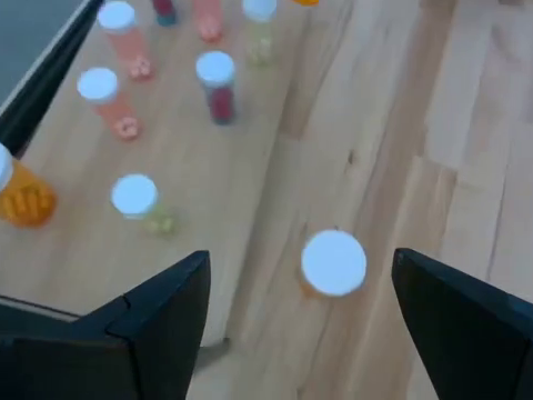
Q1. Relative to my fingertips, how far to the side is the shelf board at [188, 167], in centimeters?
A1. Approximately 7.7 centimeters to the left.

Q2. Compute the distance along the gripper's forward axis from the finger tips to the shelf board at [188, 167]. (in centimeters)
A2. Roughly 18.9 centimeters ahead of the tips.

